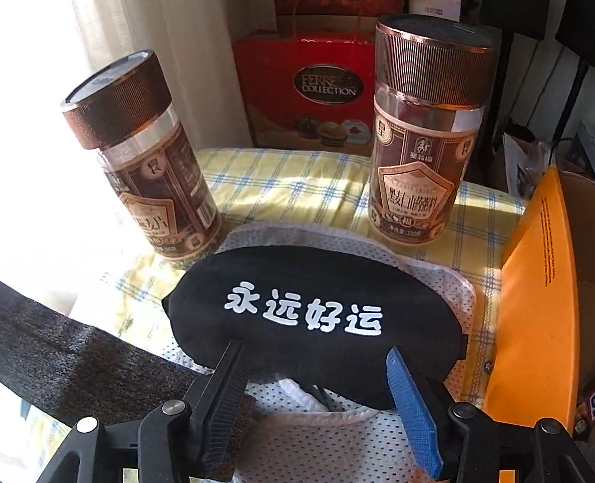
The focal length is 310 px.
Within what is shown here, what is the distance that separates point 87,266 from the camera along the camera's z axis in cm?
26.9

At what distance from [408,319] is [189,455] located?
0.141 m

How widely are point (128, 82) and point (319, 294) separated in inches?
6.51

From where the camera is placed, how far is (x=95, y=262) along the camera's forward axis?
26.9 centimetres

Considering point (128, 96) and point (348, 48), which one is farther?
point (348, 48)

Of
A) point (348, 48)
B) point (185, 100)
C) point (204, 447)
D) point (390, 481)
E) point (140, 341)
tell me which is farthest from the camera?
point (348, 48)

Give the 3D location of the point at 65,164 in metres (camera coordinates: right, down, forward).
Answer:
(-0.274, -0.097, 0.284)

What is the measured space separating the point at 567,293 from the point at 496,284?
0.109 m

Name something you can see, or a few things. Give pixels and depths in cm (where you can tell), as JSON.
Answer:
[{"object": "white mesh cloth", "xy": [340, 468]}, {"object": "black eye mask", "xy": [315, 317], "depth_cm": 18.0}, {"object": "box", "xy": [539, 286], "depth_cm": 12.8}]

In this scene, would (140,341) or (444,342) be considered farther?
(140,341)

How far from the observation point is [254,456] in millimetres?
136

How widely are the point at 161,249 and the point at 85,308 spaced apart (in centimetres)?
10.7

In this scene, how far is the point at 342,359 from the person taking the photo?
0.160 m

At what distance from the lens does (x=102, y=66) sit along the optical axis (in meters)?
0.216

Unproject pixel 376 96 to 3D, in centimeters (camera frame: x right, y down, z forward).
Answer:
(4.2, -8.1, 15.5)

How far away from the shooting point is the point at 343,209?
25.6 centimetres

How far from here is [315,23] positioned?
449mm

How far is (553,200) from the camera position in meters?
0.134
